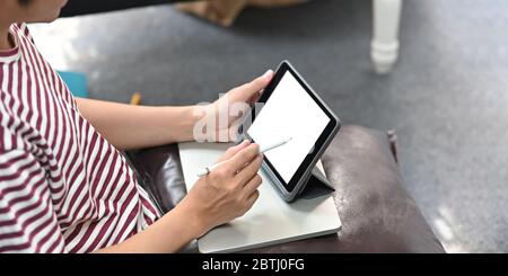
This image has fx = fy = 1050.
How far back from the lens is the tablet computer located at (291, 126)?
Estimated at 158.3 centimetres.
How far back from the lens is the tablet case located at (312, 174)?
Depth: 157.4 centimetres.
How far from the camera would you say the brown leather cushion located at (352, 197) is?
About 160.9 centimetres.
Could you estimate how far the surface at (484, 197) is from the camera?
That's 215.6 centimetres.
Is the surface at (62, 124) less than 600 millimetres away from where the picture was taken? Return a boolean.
false
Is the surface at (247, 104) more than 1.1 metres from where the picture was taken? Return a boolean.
true
